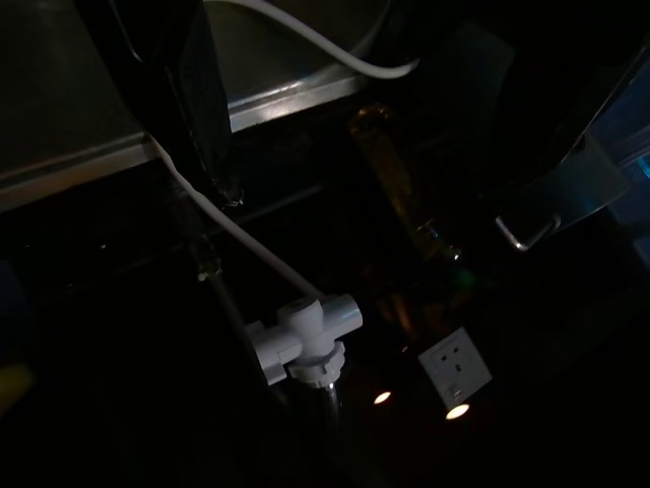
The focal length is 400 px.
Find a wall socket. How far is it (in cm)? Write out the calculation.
Location: (457, 370)
Edges: (440, 341), (471, 394)
Size in the image = sqrt((471 - 440)**2 + (394 - 341)**2) = 61 px
Physical size ~ 7.8 cm
Distance = focal length * physical size / size in the image = 400 * 7.8 / 61 = 51.1 cm
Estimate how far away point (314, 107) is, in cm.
48.5
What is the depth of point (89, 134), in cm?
38.9
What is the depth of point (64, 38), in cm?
40.0
